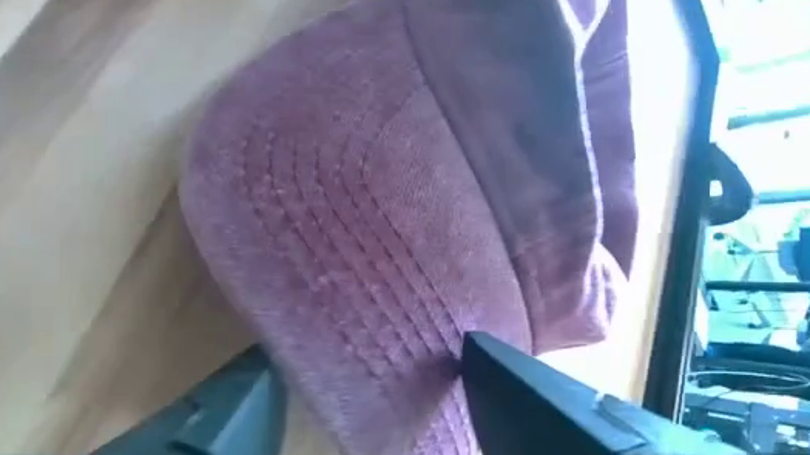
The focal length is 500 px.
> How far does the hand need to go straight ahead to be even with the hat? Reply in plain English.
0.3 in ahead.
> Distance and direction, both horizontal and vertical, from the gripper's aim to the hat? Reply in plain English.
About 0.2 in to the right and 1.3 in up.
